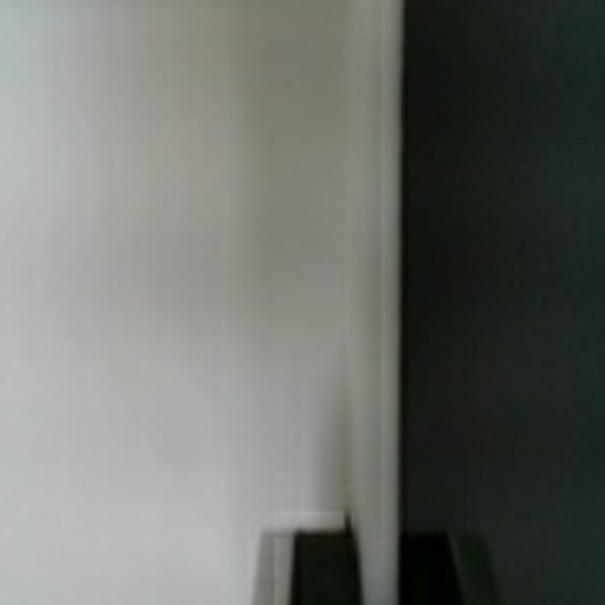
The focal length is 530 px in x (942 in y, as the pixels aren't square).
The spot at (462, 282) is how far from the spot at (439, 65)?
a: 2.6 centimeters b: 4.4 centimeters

b: 4.4 centimeters

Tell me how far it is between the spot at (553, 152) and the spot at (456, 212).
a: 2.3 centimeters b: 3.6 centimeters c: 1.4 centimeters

b: 3.6 centimeters

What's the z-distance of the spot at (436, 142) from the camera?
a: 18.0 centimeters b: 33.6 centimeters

a: 18.0 centimeters

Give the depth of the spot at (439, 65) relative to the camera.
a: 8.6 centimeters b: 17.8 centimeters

b: 17.8 centimeters

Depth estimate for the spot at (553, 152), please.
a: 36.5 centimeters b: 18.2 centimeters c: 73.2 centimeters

b: 18.2 centimeters

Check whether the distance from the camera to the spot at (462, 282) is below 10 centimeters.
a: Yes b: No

b: No

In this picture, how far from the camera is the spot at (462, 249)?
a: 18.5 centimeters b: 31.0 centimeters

a: 18.5 centimeters

